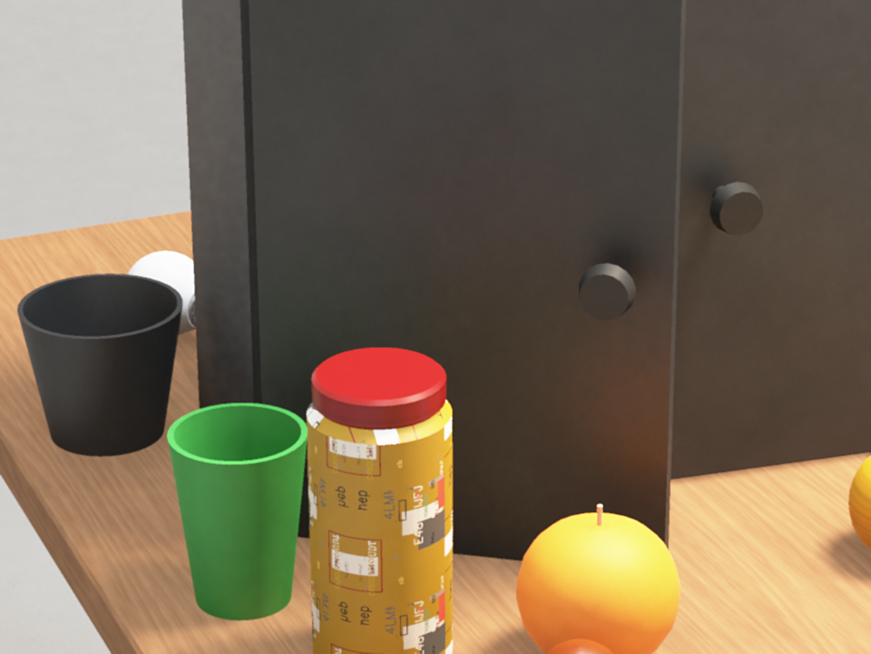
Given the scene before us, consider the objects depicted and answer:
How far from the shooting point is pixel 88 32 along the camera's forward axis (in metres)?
4.507

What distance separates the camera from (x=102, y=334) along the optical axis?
161.2 centimetres

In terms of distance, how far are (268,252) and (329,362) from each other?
0.117m

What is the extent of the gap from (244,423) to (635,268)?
21.3 centimetres

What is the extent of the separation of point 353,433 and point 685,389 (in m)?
0.286

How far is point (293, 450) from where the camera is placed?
1367 mm

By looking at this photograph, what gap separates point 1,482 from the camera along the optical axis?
3053 millimetres

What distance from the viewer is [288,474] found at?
137.1 cm

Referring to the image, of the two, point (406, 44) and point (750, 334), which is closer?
point (406, 44)

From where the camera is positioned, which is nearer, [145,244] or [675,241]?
[675,241]

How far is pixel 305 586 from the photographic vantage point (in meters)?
1.431

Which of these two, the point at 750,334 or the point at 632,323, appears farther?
the point at 750,334

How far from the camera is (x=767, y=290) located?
1503 mm

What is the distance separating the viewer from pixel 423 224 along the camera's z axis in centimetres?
138.7

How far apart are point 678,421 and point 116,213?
92.00 inches

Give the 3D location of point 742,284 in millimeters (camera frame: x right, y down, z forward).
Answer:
(163, -22, 1497)

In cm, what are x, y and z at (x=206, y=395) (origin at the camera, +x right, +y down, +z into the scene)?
(-13.0, 3.9, 159.7)
